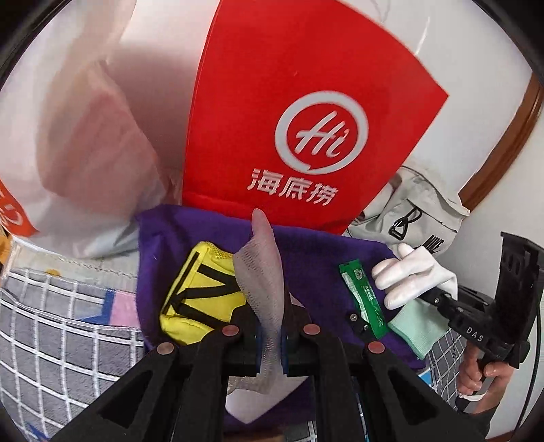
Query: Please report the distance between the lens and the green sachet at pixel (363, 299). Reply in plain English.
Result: The green sachet at pixel (363, 299) sits about 26.5 centimetres away.
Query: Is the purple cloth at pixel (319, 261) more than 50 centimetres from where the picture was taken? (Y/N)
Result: N
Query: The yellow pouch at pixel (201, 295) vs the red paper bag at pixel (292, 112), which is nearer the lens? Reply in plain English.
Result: The red paper bag.
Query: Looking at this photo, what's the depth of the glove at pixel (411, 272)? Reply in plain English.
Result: Depth: 16.0 centimetres.
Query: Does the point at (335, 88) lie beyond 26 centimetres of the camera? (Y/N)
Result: N
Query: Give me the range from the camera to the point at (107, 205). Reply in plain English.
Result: That's 13.1 centimetres.
